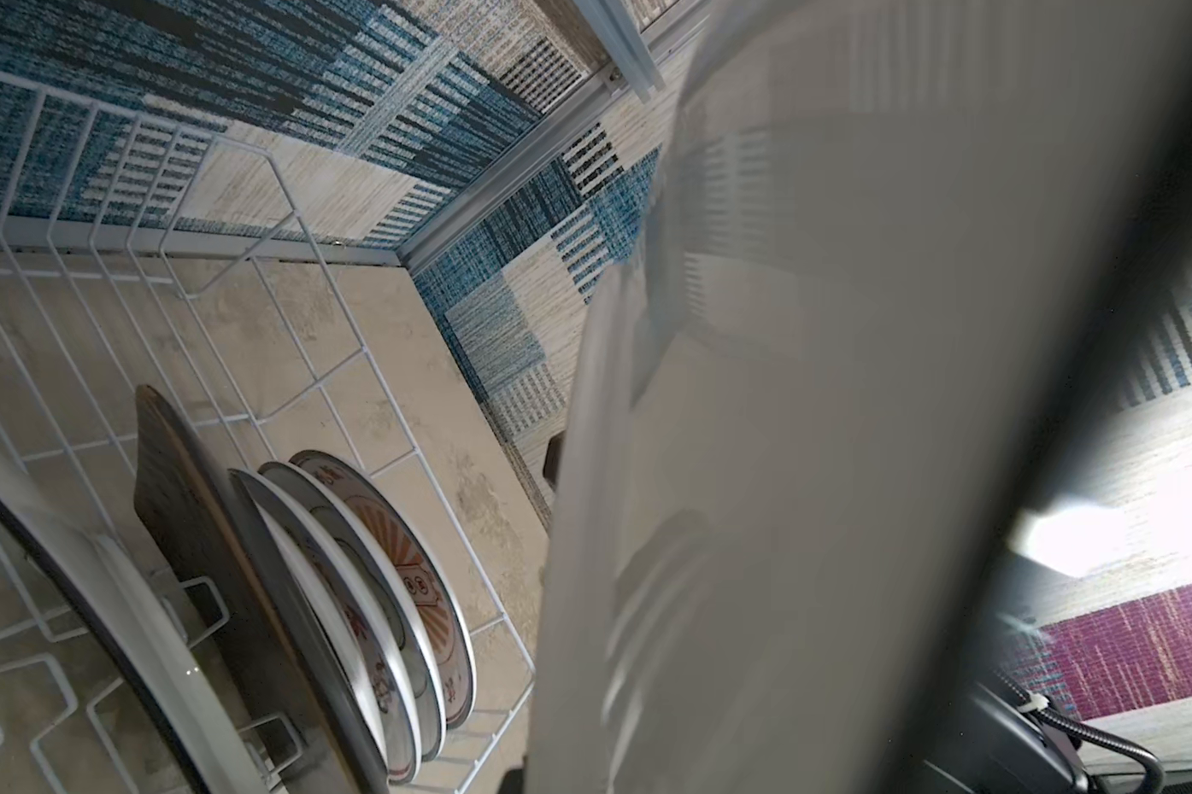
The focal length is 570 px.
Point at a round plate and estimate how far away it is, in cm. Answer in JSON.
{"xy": [342, 578], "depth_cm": 26.7}
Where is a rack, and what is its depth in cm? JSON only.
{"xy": [28, 186], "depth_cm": 39.2}
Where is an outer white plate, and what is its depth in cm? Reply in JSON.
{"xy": [85, 563], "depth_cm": 15.7}
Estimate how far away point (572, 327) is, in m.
0.79
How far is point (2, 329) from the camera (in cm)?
35.2
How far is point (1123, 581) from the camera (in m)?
0.65
